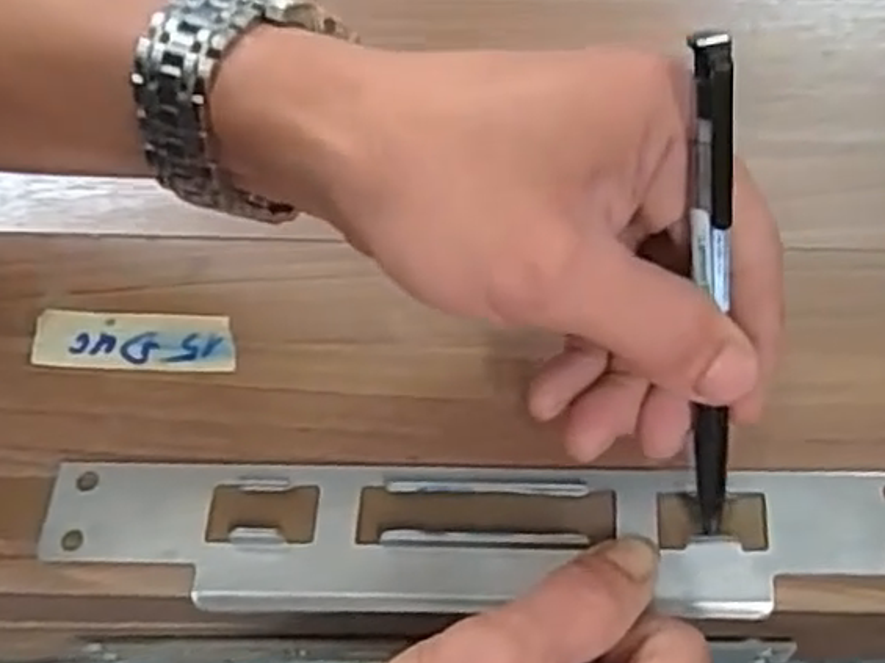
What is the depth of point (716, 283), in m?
0.252
